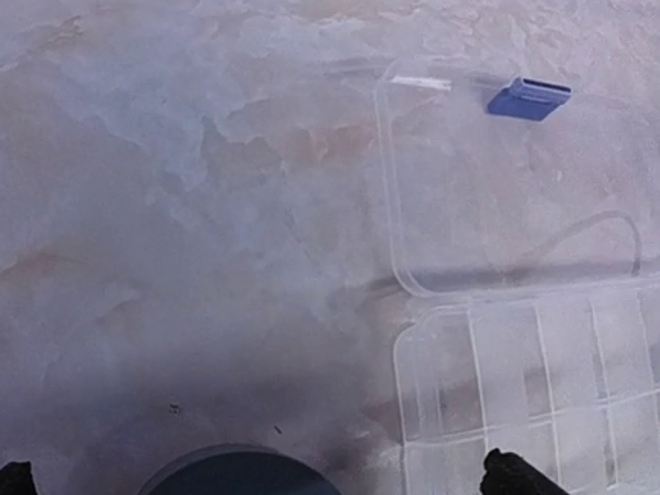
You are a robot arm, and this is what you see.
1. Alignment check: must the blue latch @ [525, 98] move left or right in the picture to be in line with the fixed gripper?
Left.
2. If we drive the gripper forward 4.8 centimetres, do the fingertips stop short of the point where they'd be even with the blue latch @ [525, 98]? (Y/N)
Y.
